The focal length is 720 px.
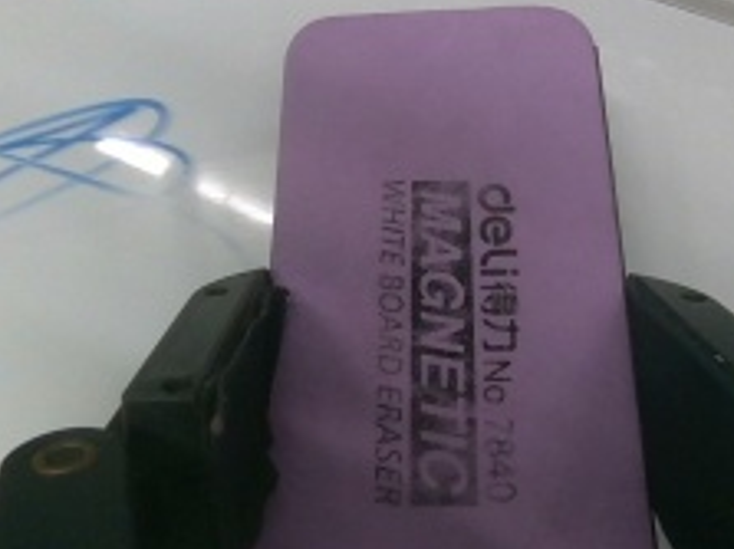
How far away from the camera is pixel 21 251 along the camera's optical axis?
136 mm

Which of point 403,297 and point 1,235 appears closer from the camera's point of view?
point 403,297

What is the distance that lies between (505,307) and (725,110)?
88 millimetres

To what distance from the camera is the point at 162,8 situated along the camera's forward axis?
0.157 metres

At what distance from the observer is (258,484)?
8.0cm

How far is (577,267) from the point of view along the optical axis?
0.088m

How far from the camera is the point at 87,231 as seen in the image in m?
0.137

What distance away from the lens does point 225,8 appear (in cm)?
15.6

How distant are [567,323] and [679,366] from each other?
0.014 metres

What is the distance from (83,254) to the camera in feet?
0.444

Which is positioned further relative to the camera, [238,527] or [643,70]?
[643,70]

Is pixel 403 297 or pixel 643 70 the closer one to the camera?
pixel 403 297

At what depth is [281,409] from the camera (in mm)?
86

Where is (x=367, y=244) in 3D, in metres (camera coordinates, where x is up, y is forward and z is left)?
(0.004, 0.091, 0.000)

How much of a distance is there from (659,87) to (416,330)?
3.62 inches

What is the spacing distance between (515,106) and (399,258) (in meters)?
0.026

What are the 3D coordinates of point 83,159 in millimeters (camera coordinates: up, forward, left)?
(23, 143, 56)

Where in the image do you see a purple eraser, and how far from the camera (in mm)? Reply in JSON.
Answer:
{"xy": [452, 307], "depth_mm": 87}
